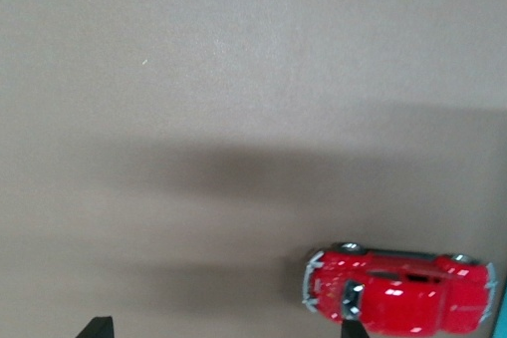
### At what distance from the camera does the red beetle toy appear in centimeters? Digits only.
21.4

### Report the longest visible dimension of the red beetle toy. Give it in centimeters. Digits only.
11.1

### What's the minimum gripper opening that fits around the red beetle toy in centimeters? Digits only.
5.1

